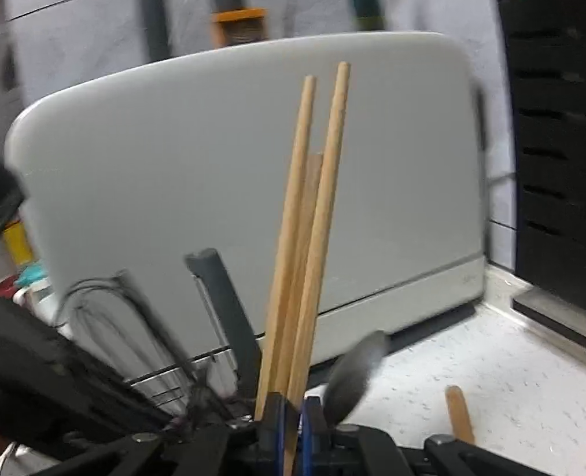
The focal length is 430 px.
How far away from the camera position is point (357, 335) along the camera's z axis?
1.230 ft

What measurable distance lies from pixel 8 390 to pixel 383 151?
305 mm

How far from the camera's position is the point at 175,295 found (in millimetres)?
303

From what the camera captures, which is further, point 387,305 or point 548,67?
point 387,305

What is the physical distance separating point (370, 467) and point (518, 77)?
30.0cm

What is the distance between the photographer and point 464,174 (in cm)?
37.8

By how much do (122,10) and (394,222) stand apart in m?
0.34

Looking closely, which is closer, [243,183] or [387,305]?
[243,183]

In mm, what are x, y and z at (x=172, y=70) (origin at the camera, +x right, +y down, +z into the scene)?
(-79, -114, 267)

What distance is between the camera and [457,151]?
1.207 ft

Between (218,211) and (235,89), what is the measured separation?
0.09m

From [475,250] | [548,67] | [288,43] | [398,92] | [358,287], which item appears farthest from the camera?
[475,250]

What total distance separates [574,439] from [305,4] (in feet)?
1.59

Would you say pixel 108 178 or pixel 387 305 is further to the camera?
pixel 387 305

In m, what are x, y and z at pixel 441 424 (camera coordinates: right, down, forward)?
(0.112, 0.137, 0.290)

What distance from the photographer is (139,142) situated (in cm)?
26.8

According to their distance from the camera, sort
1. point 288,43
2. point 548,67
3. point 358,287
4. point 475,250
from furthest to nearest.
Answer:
point 475,250 > point 358,287 > point 288,43 > point 548,67

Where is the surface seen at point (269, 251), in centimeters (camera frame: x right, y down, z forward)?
(-1.7, 1.0, 32.4)

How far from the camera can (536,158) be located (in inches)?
11.08

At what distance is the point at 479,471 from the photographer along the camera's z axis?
71 mm

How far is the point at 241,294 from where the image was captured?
0.32 m

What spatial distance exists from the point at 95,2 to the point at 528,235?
0.45m

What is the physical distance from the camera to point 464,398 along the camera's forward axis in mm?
308
